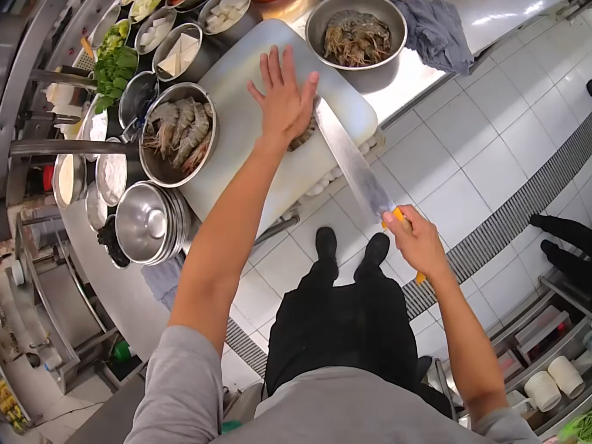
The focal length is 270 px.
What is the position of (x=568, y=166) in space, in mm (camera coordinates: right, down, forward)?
(1478, -336, 873)

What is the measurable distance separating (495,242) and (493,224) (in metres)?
0.103

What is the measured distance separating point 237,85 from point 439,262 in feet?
1.577

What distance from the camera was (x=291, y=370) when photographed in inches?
19.01

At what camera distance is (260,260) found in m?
1.411

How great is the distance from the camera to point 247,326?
1557 millimetres

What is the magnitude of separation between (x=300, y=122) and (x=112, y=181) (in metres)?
0.515

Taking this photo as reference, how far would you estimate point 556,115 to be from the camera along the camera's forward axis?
2.781 ft

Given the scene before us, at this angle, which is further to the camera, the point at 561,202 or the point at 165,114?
the point at 561,202

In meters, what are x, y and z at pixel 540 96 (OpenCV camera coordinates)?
(1.261, -0.712, 0.859)

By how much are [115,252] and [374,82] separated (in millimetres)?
681

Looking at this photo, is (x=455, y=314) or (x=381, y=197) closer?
(x=455, y=314)

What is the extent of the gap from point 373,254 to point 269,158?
0.998 meters

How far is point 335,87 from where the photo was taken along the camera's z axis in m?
0.429

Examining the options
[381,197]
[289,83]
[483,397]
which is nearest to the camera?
[483,397]

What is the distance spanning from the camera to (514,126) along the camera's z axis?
38.46 inches

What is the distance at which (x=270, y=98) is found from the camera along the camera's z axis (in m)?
0.427

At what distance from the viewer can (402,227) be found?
0.415 meters

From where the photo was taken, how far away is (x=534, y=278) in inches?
40.27

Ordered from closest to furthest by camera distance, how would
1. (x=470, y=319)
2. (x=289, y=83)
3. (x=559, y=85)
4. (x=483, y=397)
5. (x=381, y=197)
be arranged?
(x=483, y=397)
(x=470, y=319)
(x=289, y=83)
(x=381, y=197)
(x=559, y=85)

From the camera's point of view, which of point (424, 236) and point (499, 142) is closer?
point (424, 236)

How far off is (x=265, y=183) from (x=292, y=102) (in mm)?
142

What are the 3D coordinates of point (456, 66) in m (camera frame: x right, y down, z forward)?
(0.280, -0.297, 0.370)
